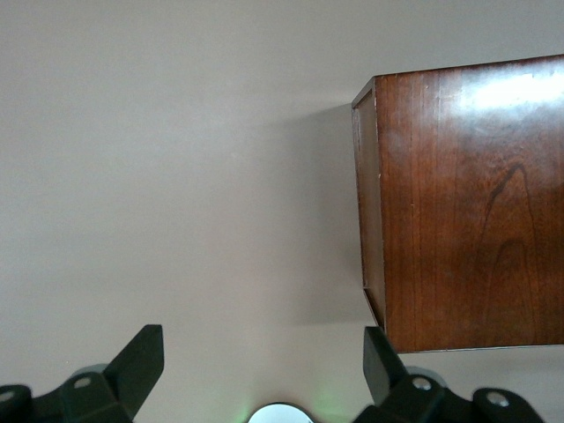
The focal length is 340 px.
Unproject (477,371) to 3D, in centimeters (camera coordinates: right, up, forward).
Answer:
(37.3, -30.3, 65.6)

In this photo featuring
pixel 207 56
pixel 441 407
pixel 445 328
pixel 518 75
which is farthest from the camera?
pixel 207 56

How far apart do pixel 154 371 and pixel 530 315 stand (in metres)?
0.45

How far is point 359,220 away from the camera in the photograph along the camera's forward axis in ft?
2.04

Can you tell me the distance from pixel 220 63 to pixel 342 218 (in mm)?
347

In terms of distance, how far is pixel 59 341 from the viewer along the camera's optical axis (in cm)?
71.3

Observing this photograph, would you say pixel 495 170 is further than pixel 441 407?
Yes

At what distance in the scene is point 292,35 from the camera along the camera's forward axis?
57.7cm

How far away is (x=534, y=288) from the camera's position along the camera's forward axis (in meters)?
0.41

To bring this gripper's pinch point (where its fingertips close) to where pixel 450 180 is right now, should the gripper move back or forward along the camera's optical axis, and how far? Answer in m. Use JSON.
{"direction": "forward", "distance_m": 0.230}

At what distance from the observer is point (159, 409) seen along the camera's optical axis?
2.373 feet

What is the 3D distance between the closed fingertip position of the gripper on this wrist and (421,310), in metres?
0.32

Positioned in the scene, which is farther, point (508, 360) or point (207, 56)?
point (508, 360)

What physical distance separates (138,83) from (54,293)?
459 mm

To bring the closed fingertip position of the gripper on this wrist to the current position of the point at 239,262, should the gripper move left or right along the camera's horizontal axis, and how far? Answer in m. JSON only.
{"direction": "left", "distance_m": 0.077}

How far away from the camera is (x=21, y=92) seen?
62.7 centimetres

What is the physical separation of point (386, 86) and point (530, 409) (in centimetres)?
35.2

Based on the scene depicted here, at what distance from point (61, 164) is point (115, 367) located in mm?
663

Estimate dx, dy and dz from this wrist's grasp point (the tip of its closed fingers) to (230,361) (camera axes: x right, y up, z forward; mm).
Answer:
(-100, -236, 528)

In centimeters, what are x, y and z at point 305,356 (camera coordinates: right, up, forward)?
(4.1, -28.1, 67.8)

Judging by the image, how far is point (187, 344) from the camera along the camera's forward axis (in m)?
0.69

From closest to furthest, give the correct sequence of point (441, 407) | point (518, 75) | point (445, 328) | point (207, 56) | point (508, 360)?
point (441, 407) → point (518, 75) → point (445, 328) → point (207, 56) → point (508, 360)

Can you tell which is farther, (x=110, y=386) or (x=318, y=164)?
(x=318, y=164)

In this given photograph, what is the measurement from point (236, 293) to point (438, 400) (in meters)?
0.59

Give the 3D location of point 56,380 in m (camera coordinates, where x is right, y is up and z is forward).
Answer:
(-0.491, -0.355, 0.729)

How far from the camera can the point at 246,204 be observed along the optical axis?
0.63 meters

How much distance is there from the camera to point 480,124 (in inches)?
15.03
